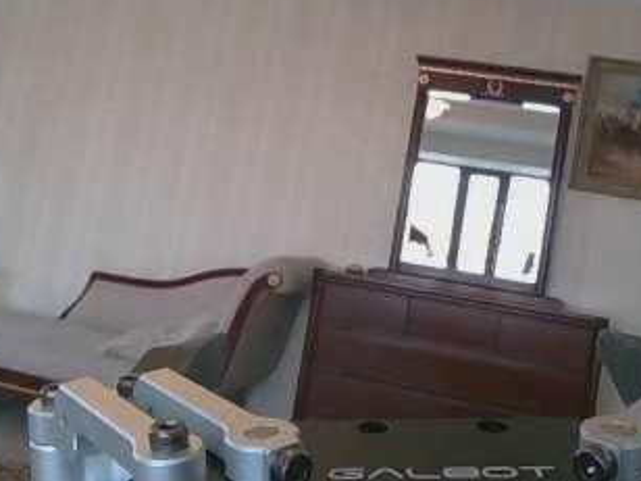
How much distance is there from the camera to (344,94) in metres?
3.80

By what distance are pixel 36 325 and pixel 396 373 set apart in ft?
5.23

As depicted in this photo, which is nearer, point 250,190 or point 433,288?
point 433,288

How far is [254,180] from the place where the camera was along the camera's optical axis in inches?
153.12

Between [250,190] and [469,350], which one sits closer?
[469,350]

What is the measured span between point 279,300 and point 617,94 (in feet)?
5.65

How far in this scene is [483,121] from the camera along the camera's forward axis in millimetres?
3621

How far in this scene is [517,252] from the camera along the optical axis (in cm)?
359.2

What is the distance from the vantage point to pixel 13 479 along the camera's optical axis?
299.4 cm

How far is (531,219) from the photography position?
3577 mm

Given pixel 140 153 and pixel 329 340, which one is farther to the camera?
pixel 140 153

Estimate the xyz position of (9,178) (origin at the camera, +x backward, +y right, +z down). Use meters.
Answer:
(-4.168, -1.544, -0.319)

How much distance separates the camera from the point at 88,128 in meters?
4.08

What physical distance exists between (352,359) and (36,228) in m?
1.81

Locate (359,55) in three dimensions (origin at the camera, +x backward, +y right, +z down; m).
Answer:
(-3.789, 0.183, -0.872)

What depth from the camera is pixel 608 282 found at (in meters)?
3.52

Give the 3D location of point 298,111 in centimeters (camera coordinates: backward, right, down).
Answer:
(-384.8, -10.0, -61.3)

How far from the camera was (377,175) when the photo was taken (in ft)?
12.33

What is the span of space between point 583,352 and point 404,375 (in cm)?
68.8

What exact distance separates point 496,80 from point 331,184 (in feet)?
2.91

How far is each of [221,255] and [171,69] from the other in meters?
0.94
